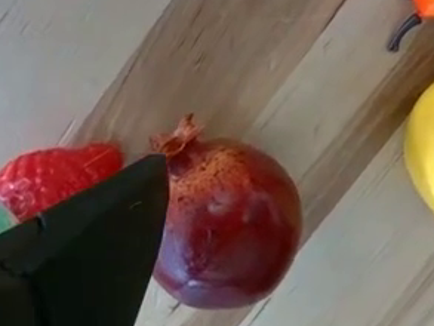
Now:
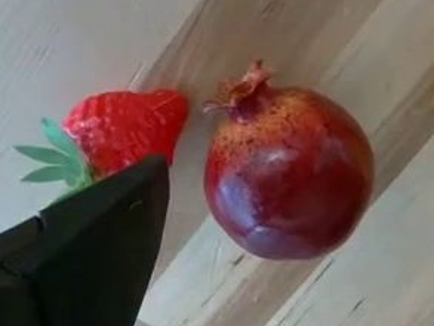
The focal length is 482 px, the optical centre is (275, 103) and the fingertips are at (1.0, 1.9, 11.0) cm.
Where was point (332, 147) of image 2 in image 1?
[259, 201]
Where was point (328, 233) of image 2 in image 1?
[258, 282]
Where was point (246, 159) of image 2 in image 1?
[177, 216]
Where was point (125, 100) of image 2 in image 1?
[56, 158]
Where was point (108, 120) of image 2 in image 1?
[39, 181]
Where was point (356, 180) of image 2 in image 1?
[283, 230]
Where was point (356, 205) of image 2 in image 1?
[284, 253]
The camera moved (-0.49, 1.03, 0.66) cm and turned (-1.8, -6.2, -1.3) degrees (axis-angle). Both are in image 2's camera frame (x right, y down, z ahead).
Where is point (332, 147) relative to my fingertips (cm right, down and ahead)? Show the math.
In image 1: (259, 201)
Lens distortion: small
With the camera's turn undone = (259, 201) rotated by (1.8, 6.2, 1.3) degrees = (309, 186)
Disparity in y = 186 - 147 = 39 px
Pixels from centre = 186 - 103 = 83 px
Depth = (focal length · move down - pixels from centre · move ahead) / disparity = (482 · 1.03 - 83 · 0.66) / 39 = (496.46 - 54.78) / 39 = 441.68 / 39 = 11.3 cm
Right of the camera = (x - centre x) · depth / focal length = (332 - 275) · 11.3 / 482 = 1.3 cm
Down from the camera = (y - centre y) · depth / focal length = (147 - 103) · 11.3 / 482 = 1.0 cm
Offset = (right, down, depth) - fingertips = (1.3, 1.0, 11.3) - (1.0, 1.9, 11.0) = (0.3, -0.9, 0.3) cm
If I closed now, would that point be between the fingertips? maybe
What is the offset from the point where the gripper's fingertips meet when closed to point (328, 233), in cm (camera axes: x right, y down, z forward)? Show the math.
In image 1: (258, 282)
Lens distortion: small
With the camera's turn undone = (258, 282) rotated by (1.8, 6.2, 1.3) degrees = (306, 265)
Disparity in y = 265 - 233 = 32 px
Pixels from centre = 265 - 103 = 162 px
Depth = (focal length · move down - pixels from centre · move ahead) / disparity = (482 · 1.03 - 162 · 0.66) / 32 = (496.46 - 106.92) / 32 = 389.54 / 32 = 12.2 cm
Right of the camera = (x - centre x) · depth / focal length = (328 - 275) · 12.2 / 482 = 1.3 cm
Down from the camera = (y - centre y) · depth / focal length = (233 - 103) · 12.2 / 482 = 3.3 cm
Offset = (right, down, depth) - fingertips = (1.3, 3.3, 12.2) - (1.0, 1.9, 11.0) = (0.3, 1.4, 1.2) cm
If I closed now, would that point be between the fingertips? maybe
